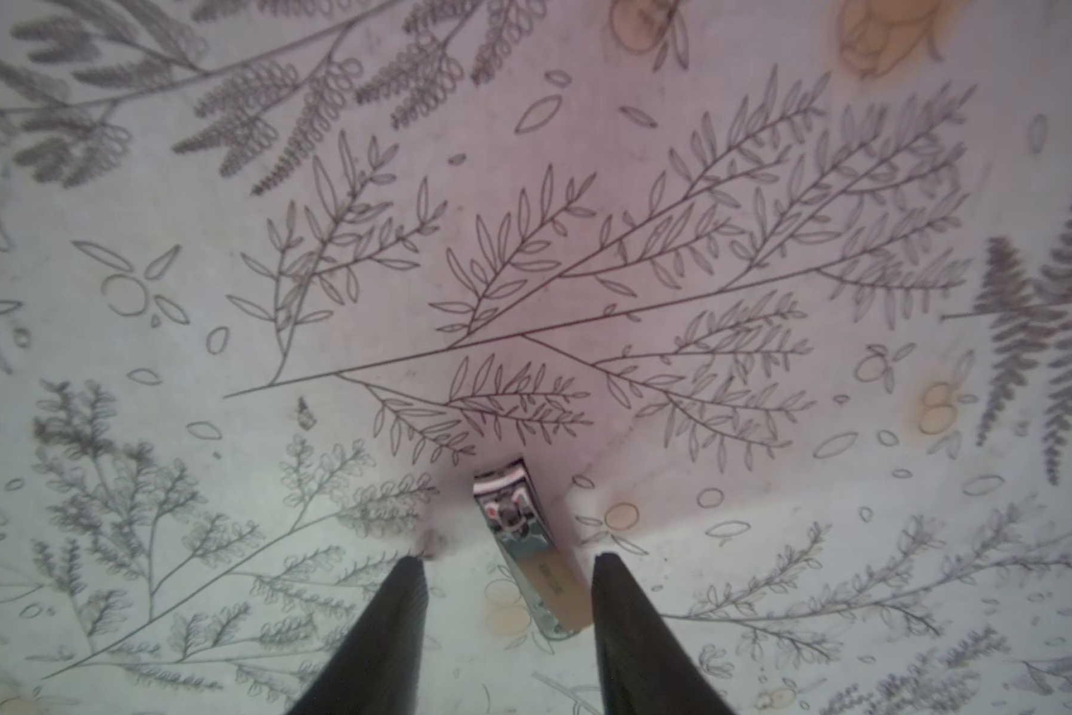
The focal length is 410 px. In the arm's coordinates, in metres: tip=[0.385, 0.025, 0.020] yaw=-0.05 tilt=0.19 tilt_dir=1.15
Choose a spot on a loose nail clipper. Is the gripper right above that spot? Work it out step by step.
Loose nail clipper: pixel (529, 556)
Spot straight below the gripper: (507, 568)
Offset right in the picture ≈ 0.006 m
Offset up in the picture ≈ 0.003 m
Picture right, in the arm's axes = (cos(yaw), sin(yaw)) = (cos(-0.05), sin(-0.05)) = (0.999, -0.050)
Picture up, in the arm's axes = (-sin(yaw), cos(yaw)) = (0.050, 0.999)
Move = offset right × picture right + offset up × picture up = 0.006 × (0.999, -0.050) + 0.003 × (0.050, 0.999) = (0.006, 0.003) m
Target = tip + move = (0.385, 0.025) + (0.006, 0.003) = (0.391, 0.028) m
Length of the move = √(0.006² + 0.003²) = 0.007 m
Lined up (within 0.02 m)? 0.007 < 0.02, so yes
